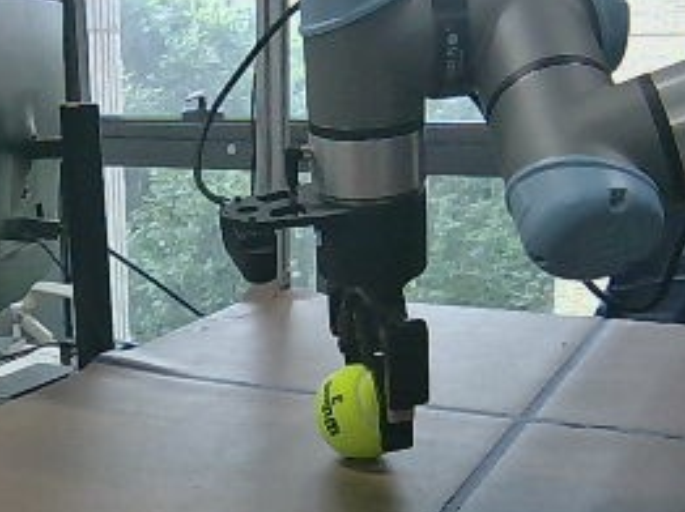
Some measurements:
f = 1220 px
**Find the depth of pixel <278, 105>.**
139.8 cm

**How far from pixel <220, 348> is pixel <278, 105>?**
33.3 cm

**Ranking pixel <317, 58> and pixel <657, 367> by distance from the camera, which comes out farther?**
pixel <657, 367>

